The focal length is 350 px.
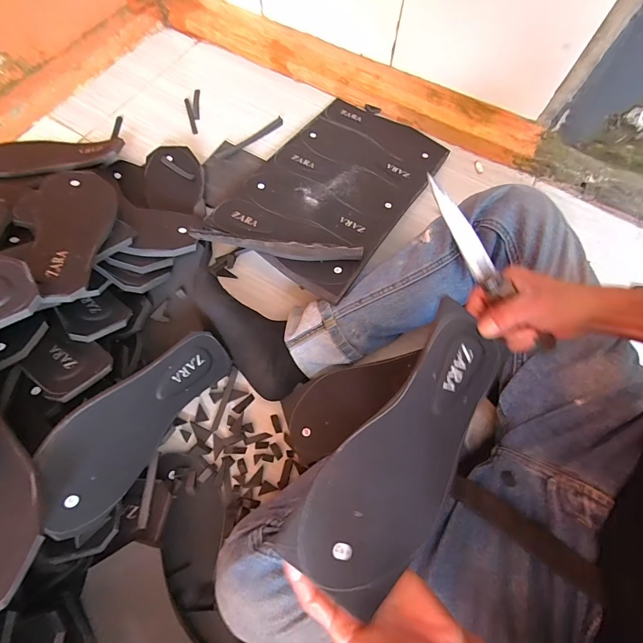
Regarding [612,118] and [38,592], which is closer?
[38,592]

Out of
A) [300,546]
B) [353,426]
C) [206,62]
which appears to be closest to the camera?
[300,546]

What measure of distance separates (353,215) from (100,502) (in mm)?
510

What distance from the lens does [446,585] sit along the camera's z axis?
33.0cm

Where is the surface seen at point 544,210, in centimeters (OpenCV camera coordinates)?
(26.7, -13.2, 41.9)

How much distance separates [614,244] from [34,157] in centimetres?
106.8

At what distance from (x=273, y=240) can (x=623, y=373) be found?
1.543 feet

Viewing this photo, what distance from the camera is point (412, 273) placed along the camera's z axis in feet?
1.527

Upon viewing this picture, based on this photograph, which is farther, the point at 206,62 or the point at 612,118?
the point at 206,62

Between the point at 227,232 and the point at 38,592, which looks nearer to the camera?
the point at 38,592

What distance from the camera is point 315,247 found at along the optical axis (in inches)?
20.76

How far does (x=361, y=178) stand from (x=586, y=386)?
0.462 metres

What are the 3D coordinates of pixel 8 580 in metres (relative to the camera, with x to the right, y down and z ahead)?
(-0.250, 0.207, 0.280)

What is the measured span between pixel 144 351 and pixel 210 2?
80.9 cm

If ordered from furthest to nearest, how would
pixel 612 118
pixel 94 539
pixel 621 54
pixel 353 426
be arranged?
pixel 612 118 > pixel 621 54 > pixel 353 426 > pixel 94 539

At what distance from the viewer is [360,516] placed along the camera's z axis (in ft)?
0.875

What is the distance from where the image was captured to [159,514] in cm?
40.7

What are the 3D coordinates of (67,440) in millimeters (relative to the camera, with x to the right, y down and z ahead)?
(-260, 121, 358)

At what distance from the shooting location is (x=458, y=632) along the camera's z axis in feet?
0.836

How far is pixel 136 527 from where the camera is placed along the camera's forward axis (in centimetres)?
39.4

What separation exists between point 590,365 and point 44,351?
636 millimetres

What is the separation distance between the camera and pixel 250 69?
77.5 centimetres

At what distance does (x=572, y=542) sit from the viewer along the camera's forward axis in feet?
1.053
